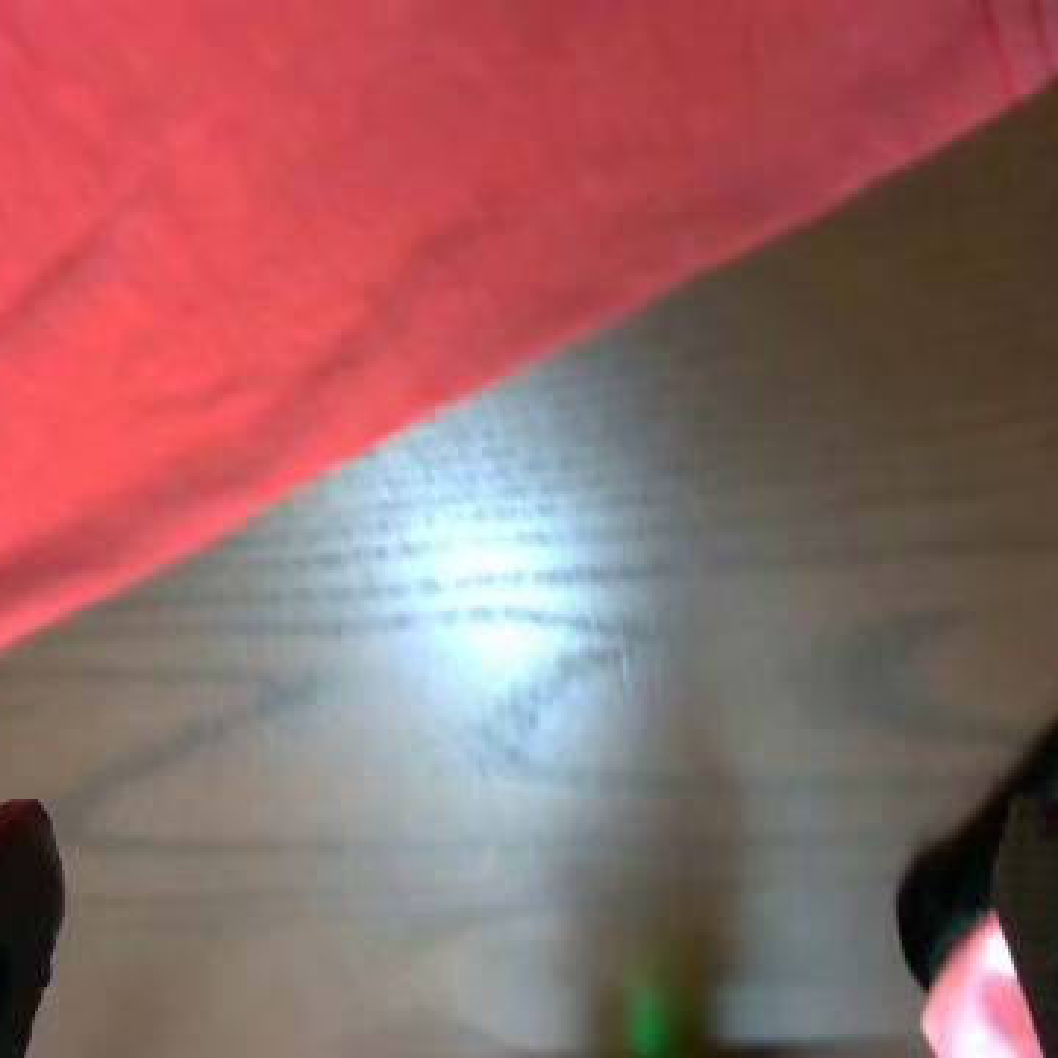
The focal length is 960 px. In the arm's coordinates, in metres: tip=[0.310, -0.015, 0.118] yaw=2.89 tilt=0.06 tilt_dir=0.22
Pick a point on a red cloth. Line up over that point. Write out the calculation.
Red cloth: pixel (54, 260)
Spot straight below the gripper: (557, 421)
Error right in the image ≈ -0.109 m
Error up in the image ≈ 0.034 m
Image right, in the arm's axes = (cos(yaw), sin(yaw)) = (cos(2.89), sin(2.89)) = (-0.969, 0.249)
Image up, in the arm's axes = (-sin(yaw), cos(yaw)) = (-0.249, -0.969)
Move = error right · image right + error up · image up = -0.109 · (-0.969, 0.249) + 0.034 · (-0.249, -0.969) = (0.097, -0.060) m
New position = tip + move = (0.310, -0.015) + (0.097, -0.060) = (0.407, -0.075) m
Distance to move = √(0.097² + (-0.060)²) = 0.114 m
Lined up before the move (within 0.02 m)? 0.114 ≥ 0.02, so no
